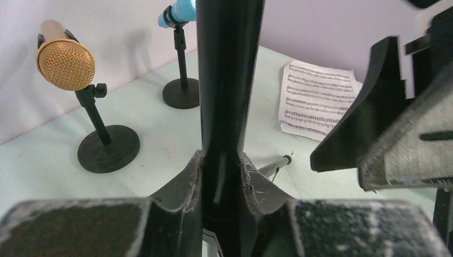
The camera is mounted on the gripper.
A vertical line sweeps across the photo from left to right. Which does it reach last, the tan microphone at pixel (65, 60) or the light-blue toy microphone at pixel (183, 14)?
the light-blue toy microphone

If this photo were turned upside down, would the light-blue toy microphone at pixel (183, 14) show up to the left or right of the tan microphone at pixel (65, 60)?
left

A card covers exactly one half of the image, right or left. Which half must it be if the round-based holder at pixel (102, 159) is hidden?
left

